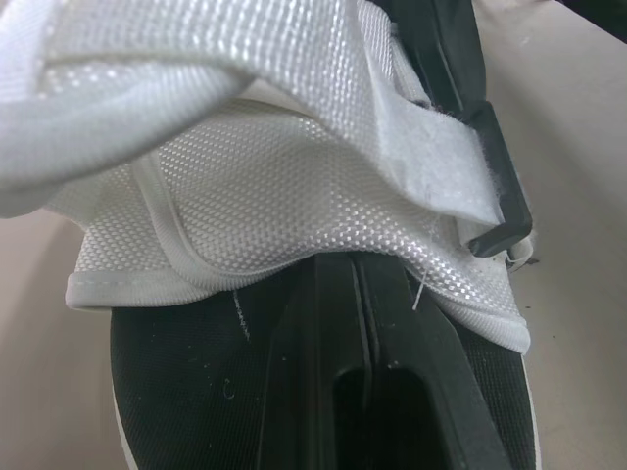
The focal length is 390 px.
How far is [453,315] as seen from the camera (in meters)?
0.077

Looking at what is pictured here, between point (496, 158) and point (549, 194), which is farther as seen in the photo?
point (549, 194)

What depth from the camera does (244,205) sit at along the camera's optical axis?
7.9cm

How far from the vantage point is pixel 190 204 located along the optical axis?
0.084 meters

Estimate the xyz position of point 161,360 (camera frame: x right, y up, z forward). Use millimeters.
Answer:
(-35, -29, 87)

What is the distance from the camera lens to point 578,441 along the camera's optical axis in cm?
7.6

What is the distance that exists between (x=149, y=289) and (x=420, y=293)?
5.9 cm

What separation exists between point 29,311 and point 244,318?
0.235 ft

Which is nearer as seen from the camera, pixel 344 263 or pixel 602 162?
pixel 344 263

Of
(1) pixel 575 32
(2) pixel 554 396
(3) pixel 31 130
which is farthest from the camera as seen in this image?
(1) pixel 575 32

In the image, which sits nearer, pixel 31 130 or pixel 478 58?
pixel 31 130

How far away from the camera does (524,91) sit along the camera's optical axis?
0.540ft

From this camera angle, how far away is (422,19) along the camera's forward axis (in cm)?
8.4

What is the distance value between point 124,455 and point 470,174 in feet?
0.324

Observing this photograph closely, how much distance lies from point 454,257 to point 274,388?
4.2 cm

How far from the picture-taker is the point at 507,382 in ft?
0.269

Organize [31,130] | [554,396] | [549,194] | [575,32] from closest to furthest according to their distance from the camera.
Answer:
1. [31,130]
2. [554,396]
3. [549,194]
4. [575,32]

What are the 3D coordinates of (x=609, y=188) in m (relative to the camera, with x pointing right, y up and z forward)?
(0.094, 0.015, 0.122)

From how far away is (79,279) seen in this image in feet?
0.289

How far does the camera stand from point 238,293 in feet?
0.280

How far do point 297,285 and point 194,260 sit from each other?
0.026m

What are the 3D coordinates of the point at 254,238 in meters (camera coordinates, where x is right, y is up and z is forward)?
(-0.012, -0.001, 0.077)

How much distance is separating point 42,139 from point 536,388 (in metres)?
0.104
